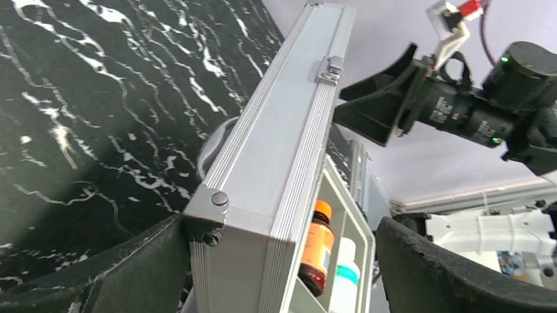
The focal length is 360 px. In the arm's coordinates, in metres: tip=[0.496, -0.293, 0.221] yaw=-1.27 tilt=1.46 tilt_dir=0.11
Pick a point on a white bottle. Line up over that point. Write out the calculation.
White bottle: at (346, 281)
Going straight down, the gripper lands at: (281, 220)
Offset right in the picture ~ 0.251 m
Offset up in the picture ~ 0.024 m, ignoring height (the point only appears below the landing spot because of the viewpoint)
Picture right, in the arm's axes = (cos(yaw), sin(yaw)) = (cos(-1.27), sin(-1.27)) = (0.296, -0.955)
Picture up, in the arm's axes = (-sin(yaw), cos(yaw)) = (0.955, 0.296)
Move = offset right * picture right + offset up * picture up = 0.251 * (0.296, -0.955) + 0.024 * (0.955, 0.296) = (0.097, -0.233) m
Goal = tip + move = (0.496, -0.293) + (0.097, -0.233) = (0.593, -0.526) m
Distance to move = sqrt(0.097**2 + (-0.233)**2) = 0.252 m
Lined up to begin with (within 0.02 m)? 0.252 >= 0.02, so no
